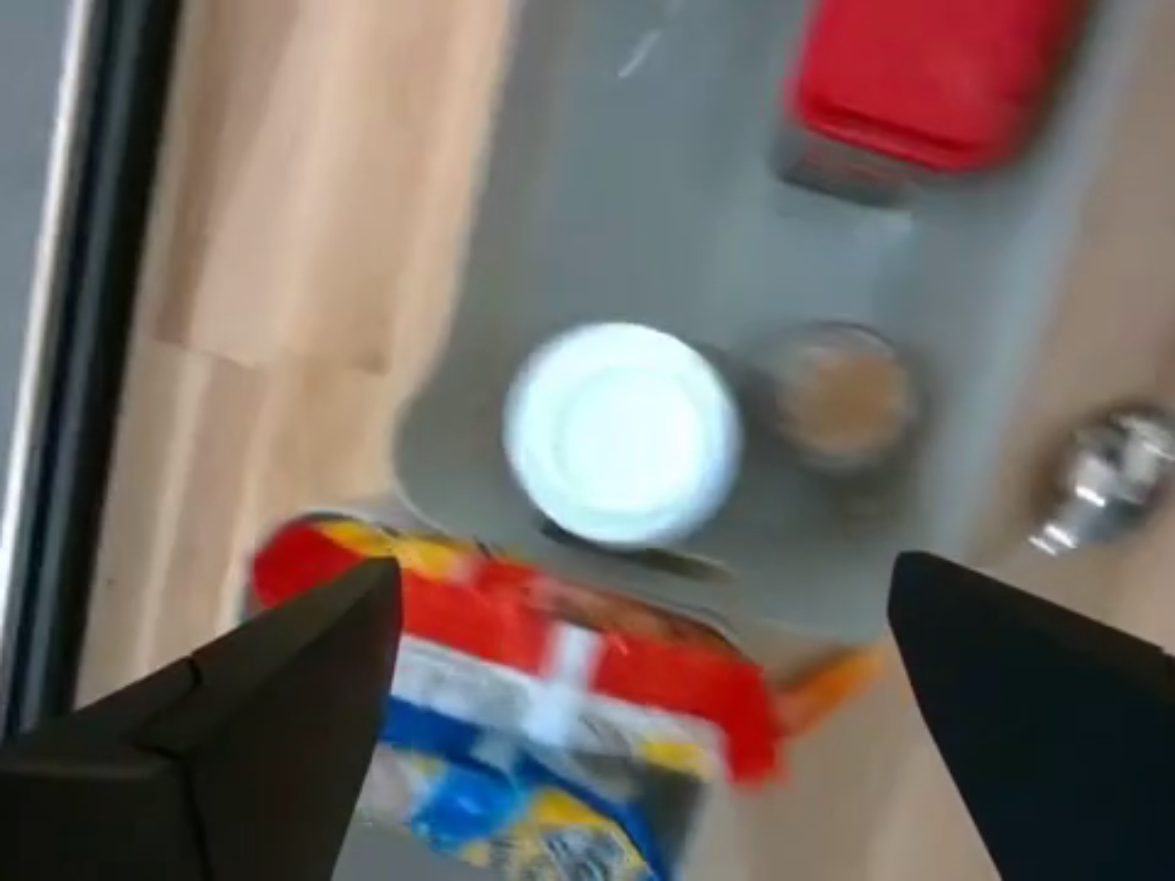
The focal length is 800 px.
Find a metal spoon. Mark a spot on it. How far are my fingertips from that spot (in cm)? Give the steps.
Where the fingertips would meet: pixel (648, 586), depth: about 11.0 cm
Metal spoon: pixel (1124, 453), depth: about 24.2 cm
Forward = object depth - fingertip depth = 24.2 - 11.0 = 13.2 cm
Right of the fingertips: about 16.0 cm
Down from the fingertips: about -1.7 cm
Total distance = sqrt(forward^2 + right^2 + down^2) = sqrt(13.2^2 + 16.0^2 + (-1.7)^2) = 20.8 cm
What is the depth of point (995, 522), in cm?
25.6
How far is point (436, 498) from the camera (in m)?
0.27
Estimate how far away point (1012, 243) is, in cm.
24.3
